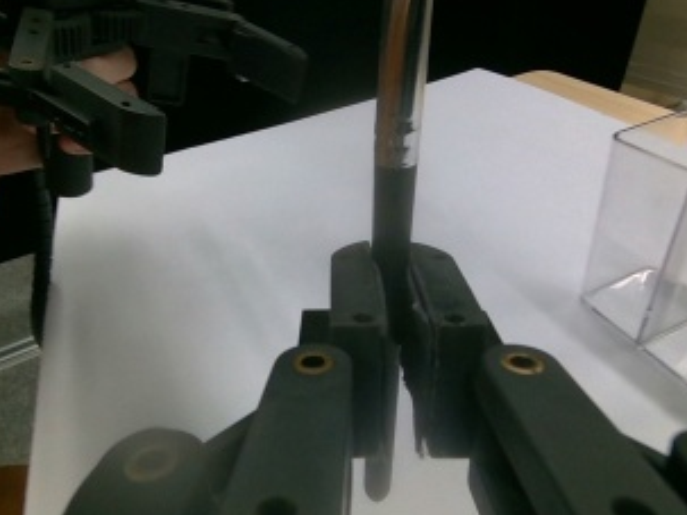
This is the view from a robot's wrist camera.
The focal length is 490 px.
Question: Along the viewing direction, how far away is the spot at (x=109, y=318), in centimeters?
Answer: 31.9cm

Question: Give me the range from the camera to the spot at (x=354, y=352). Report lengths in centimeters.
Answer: 7.7cm

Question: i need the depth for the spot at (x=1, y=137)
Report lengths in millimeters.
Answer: 250mm

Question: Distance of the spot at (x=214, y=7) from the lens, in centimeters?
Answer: 24.3cm

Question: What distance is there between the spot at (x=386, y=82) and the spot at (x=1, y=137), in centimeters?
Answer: 25.1cm

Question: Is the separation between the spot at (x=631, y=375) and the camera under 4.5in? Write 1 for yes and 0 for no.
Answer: 0

